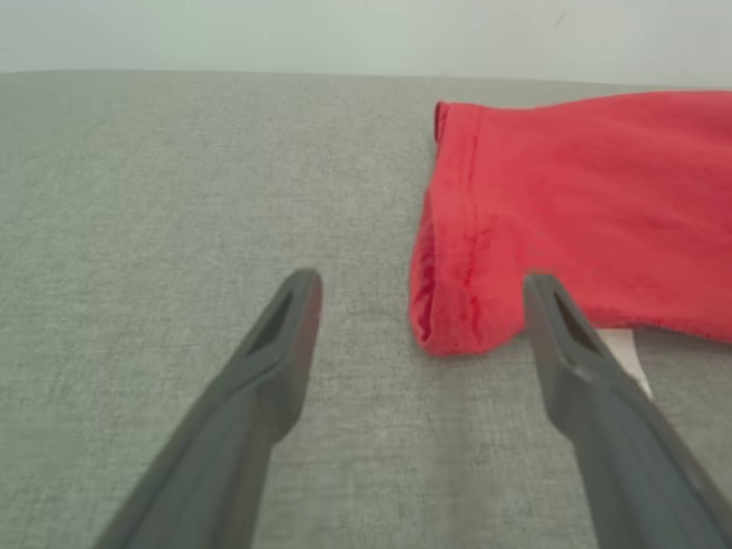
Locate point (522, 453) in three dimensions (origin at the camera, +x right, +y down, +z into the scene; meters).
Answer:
(0.048, 0.054, 0.149)

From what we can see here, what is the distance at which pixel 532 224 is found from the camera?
7.42 inches

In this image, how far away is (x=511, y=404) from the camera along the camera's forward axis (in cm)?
15.9

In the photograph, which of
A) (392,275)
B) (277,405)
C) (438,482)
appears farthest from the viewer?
(392,275)

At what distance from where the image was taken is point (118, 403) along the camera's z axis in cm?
16.1

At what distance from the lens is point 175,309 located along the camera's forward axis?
18.6 cm

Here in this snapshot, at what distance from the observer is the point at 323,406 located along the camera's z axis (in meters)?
0.159

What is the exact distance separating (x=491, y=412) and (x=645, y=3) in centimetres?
53.5

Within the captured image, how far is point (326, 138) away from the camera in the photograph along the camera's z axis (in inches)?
10.74

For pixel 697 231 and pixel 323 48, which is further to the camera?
pixel 323 48

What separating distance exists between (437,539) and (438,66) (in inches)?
19.77

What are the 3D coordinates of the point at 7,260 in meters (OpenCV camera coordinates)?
(-0.143, -0.006, 0.206)

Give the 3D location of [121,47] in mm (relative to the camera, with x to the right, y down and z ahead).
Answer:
(-248, -232, 515)

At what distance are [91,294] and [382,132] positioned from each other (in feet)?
0.547

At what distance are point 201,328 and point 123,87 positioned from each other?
0.226 meters

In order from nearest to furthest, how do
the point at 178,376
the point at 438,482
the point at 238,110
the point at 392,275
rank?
the point at 438,482, the point at 178,376, the point at 392,275, the point at 238,110

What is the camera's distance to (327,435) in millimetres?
153

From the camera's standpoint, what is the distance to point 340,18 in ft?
1.643

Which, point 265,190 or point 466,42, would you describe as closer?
point 265,190

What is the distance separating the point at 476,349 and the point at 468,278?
25mm

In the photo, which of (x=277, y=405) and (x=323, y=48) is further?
(x=323, y=48)

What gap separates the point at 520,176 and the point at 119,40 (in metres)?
0.478

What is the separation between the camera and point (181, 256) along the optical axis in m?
0.205
